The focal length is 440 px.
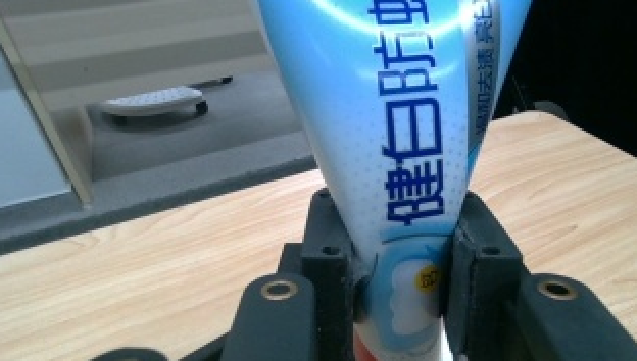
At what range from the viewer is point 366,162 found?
80mm

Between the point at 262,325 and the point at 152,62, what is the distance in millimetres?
1429

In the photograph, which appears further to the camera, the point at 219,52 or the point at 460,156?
the point at 219,52

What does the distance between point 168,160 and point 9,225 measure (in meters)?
0.527

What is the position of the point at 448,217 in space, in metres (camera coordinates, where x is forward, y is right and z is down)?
(0.084, 0.025, 0.007)

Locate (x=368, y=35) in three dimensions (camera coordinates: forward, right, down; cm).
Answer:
(7.4, 0.8, -2.4)

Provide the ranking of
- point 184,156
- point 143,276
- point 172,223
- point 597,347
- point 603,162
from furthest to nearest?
point 184,156, point 603,162, point 172,223, point 143,276, point 597,347

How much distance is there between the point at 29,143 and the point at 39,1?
1.288ft

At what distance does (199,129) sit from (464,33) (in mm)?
1869

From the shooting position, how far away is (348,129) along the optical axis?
0.257 ft

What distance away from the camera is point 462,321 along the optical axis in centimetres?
7.9

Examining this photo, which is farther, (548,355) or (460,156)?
(460,156)

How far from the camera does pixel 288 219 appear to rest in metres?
0.390

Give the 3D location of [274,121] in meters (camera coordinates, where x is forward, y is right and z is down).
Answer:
(1.888, -0.181, -0.247)

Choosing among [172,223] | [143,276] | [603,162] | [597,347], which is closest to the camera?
[597,347]

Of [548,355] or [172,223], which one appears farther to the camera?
[172,223]

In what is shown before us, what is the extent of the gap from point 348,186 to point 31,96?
56.16 inches

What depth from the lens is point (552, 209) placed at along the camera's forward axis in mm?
372

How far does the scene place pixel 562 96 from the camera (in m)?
1.517

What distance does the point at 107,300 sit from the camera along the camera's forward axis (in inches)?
12.87

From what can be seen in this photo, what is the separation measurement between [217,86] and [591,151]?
6.553 feet

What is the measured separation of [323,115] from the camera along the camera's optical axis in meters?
0.079

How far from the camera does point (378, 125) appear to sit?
77 millimetres
